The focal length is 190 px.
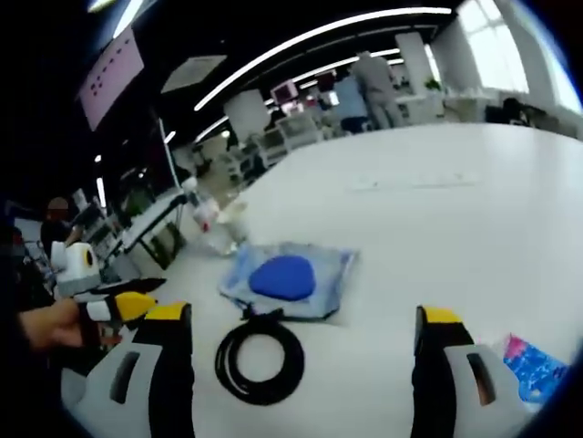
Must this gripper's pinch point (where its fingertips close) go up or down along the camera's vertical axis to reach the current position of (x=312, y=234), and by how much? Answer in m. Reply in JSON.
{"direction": "up", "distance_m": 0.034}

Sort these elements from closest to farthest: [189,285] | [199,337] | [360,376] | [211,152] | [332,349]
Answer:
[360,376], [332,349], [199,337], [189,285], [211,152]

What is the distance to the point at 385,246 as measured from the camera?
25.4cm

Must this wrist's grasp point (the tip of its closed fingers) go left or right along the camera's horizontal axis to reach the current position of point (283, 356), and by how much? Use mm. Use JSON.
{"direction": "left", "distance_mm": 30}

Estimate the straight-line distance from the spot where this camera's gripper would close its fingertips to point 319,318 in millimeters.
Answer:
94

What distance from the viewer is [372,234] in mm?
287

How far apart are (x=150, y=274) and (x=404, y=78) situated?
618.0cm

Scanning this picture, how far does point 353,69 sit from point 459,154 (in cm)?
228.0

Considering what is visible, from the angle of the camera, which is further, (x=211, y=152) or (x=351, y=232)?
(x=211, y=152)

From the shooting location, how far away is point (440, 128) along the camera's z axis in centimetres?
59.7

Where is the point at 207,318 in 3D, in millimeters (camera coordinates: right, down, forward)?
(-151, 155, 258)

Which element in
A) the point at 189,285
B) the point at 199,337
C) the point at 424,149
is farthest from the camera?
the point at 424,149

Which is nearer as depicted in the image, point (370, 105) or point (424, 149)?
point (424, 149)

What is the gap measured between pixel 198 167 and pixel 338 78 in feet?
14.636

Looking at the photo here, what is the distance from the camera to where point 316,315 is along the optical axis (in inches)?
7.72

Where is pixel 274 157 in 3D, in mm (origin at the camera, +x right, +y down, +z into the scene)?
(-375, -938, 2656)

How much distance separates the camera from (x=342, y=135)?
2361 mm

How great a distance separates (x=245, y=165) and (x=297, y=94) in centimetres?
160.4

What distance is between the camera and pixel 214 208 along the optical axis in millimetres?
364

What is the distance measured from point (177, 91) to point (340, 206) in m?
4.668

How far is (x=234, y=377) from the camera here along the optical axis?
156mm

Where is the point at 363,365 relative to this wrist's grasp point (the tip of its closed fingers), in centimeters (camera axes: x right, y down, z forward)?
(4.8, 8.0, 1.2)

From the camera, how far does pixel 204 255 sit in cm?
43.5

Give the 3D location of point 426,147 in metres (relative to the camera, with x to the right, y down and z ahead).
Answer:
(0.393, -0.235, 0.477)

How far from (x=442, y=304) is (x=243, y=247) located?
12.64 inches

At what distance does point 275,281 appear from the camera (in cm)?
26.3
